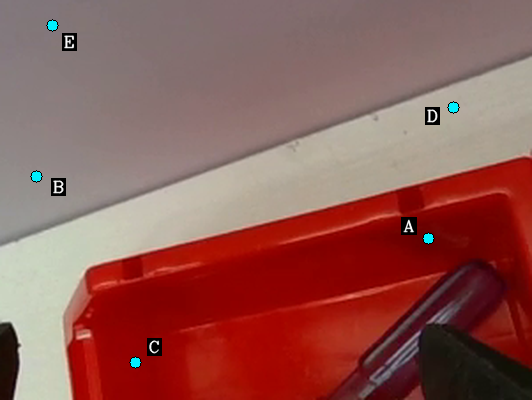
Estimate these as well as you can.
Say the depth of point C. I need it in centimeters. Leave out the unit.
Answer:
26.9
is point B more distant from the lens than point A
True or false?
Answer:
True
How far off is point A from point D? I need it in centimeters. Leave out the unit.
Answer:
8.2
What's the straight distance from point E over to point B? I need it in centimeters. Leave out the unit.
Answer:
9.1
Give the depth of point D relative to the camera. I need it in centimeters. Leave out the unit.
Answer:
28.0
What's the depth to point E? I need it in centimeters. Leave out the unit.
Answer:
19.2
